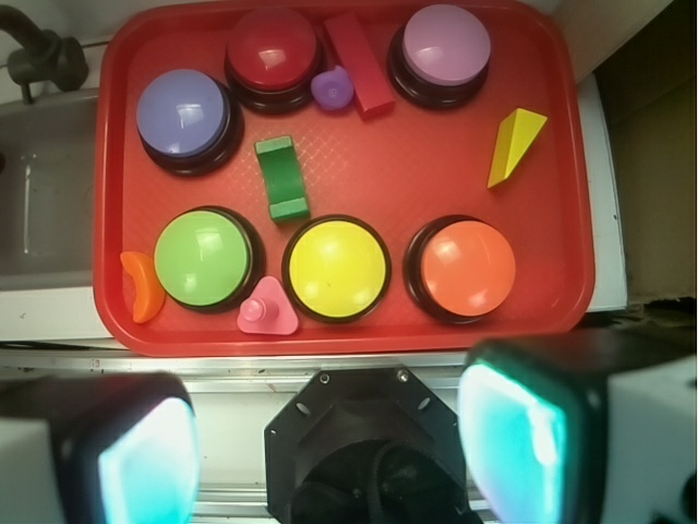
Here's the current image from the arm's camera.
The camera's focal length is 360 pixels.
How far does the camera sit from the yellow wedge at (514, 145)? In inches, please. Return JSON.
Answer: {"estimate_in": 11.1}
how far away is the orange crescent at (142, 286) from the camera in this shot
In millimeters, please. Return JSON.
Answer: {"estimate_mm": 292}
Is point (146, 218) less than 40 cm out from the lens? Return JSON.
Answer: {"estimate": true}
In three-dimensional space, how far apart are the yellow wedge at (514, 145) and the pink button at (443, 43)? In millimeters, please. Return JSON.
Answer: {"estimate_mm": 102}
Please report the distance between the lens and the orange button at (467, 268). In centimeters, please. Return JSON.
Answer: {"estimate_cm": 27.0}
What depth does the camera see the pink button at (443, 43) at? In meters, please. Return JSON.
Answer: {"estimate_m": 0.285}
